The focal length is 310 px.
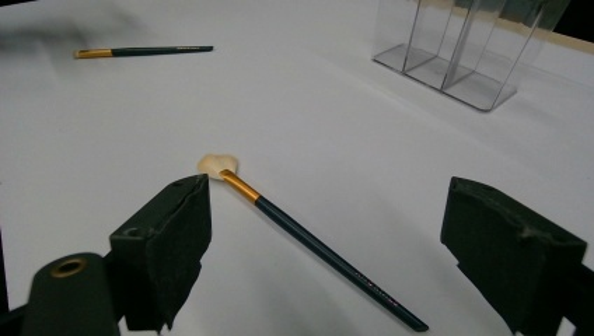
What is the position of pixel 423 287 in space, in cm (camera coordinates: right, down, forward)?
(6.3, 5.9, 14.9)

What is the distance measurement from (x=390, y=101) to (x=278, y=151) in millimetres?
111

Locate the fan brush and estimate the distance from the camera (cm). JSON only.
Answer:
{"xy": [308, 237], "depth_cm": 16.9}

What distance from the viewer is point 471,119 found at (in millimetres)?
241

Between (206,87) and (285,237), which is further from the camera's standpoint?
(206,87)

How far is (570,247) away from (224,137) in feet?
0.698

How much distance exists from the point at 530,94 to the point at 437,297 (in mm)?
223

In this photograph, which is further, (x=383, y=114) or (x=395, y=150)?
(x=383, y=114)

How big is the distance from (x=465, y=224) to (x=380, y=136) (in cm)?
15.1

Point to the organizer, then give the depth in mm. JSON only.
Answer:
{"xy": [463, 56], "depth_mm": 241}

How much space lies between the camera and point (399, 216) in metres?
0.180

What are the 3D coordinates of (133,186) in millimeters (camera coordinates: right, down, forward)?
(-111, 13, 206)

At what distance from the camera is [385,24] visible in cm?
28.3

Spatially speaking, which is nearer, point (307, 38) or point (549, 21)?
point (549, 21)

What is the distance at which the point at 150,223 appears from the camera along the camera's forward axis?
67 millimetres

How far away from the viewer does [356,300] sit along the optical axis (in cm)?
14.7

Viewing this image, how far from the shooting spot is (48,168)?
22.2cm

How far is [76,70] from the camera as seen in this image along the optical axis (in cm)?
32.7

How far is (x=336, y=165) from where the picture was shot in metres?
0.210
